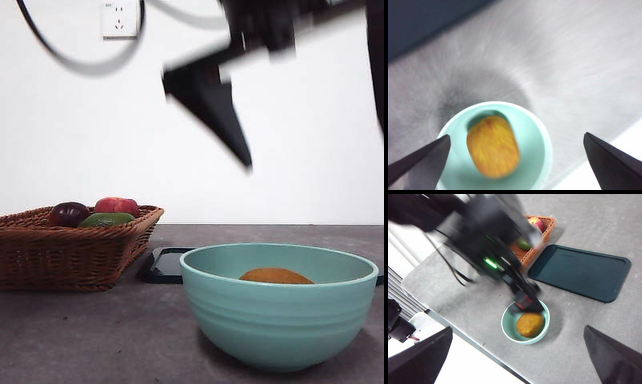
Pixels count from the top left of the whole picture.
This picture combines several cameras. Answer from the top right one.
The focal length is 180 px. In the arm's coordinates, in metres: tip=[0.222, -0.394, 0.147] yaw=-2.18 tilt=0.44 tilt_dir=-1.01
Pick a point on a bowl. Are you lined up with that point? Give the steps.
Bowl: pixel (545, 138)
Going straight down, the gripper lands at: (504, 123)
Gap right in the picture ≈ 0.046 m
Gap up in the picture ≈ -0.018 m
Picture right, in the arm's axes = (cos(yaw), sin(yaw)) = (cos(-2.18), sin(-2.18)) = (-0.572, -0.820)
Picture up, in the arm's axes = (-sin(yaw), cos(yaw)) = (0.820, -0.572)
Move = gap right × picture right + gap up × picture up = 0.046 × (-0.572, -0.820) + (-0.018) × (0.820, -0.572) = (-0.041, -0.027) m
Target = tip + move = (0.222, -0.394) + (-0.041, -0.027) = (0.181, -0.421) m
Distance to move = √((-0.041)² + (-0.027)²) = 0.049 m
Lined up (within 0.02 m)? 0.049 ≥ 0.02, so no
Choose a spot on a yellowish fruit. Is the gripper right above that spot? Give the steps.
Yellowish fruit: pixel (493, 147)
Going straight down, the gripper lands at: (504, 123)
Gap right in the picture ≈ -0.014 m
Gap up in the picture ≈ -0.026 m
Picture right, in the arm's axes = (cos(yaw), sin(yaw)) = (cos(-2.18), sin(-2.18)) = (-0.572, -0.820)
Picture up, in the arm's axes = (-sin(yaw), cos(yaw)) = (0.820, -0.572)
Move = gap right × picture right + gap up × picture up = -0.014 × (-0.572, -0.820) + (-0.026) × (0.820, -0.572) = (-0.013, 0.026) m
Target = tip + move = (0.222, -0.394) + (-0.013, 0.026) = (0.209, -0.368) m
Distance to move = √((-0.013)² + 0.026²) = 0.029 m
Lined up (within 0.02 m)? 0.029 ≥ 0.02, so no
